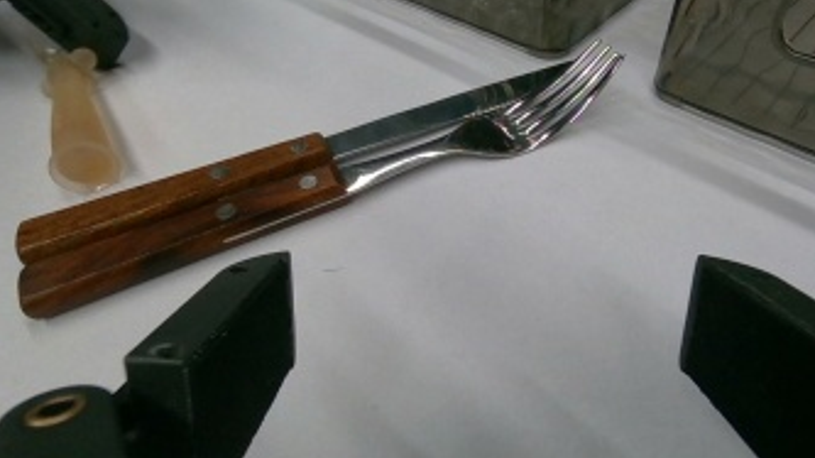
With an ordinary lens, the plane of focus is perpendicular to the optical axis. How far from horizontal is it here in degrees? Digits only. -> 41
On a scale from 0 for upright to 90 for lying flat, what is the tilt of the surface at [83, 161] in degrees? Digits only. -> 39
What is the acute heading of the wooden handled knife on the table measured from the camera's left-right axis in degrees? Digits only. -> 24
